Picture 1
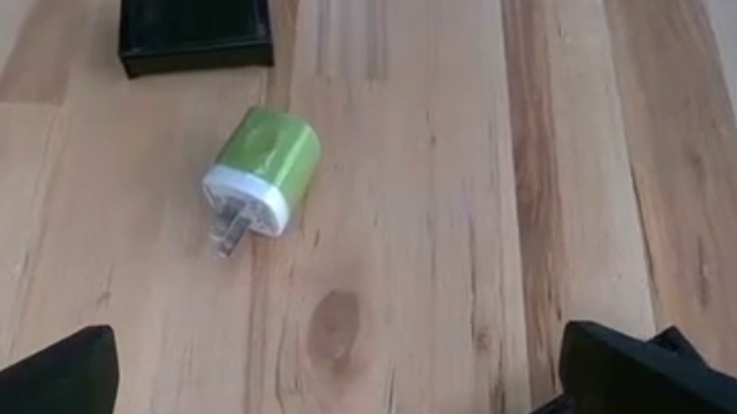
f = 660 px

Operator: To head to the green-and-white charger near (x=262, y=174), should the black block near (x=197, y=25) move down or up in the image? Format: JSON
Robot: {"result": "down"}
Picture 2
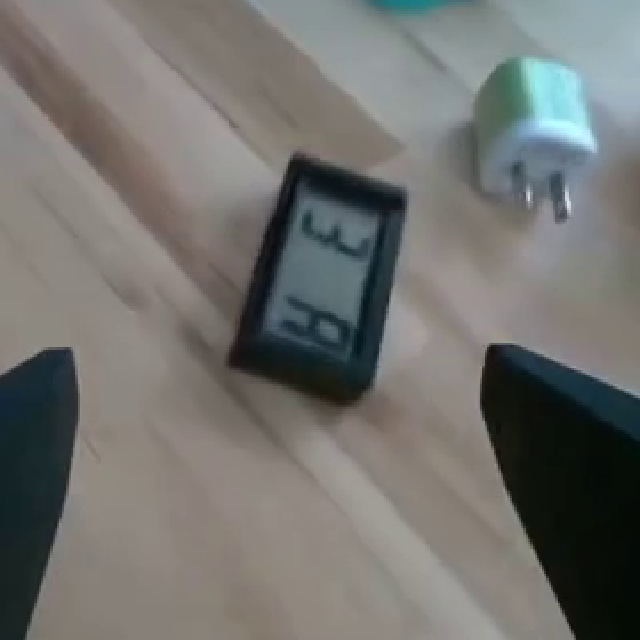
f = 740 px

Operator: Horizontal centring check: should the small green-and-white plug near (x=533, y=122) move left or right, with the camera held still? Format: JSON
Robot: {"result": "left"}
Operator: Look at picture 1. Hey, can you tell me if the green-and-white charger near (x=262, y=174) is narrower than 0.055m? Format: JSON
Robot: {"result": true}
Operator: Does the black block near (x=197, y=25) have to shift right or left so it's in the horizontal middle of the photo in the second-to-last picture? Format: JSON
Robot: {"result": "right"}
